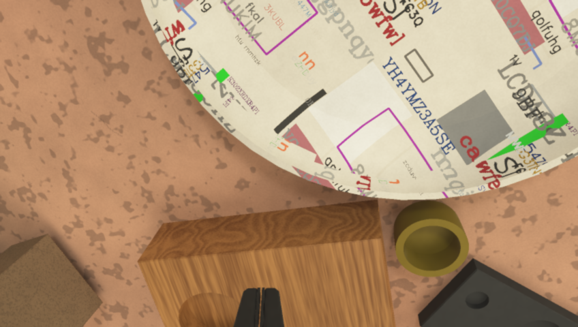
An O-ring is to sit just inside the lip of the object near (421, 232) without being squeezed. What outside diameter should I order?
Around 2.4 centimetres
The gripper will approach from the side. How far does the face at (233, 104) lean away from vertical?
Around 41°
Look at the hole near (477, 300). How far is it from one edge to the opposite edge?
Around 1.1 centimetres
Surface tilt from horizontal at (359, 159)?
Around 35°
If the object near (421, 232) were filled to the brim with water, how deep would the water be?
Around 1.2 centimetres
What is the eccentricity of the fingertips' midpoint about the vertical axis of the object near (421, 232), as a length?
Around 6.7 centimetres
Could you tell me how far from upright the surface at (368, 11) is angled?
Around 90°
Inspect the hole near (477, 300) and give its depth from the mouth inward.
Around 0.3 centimetres
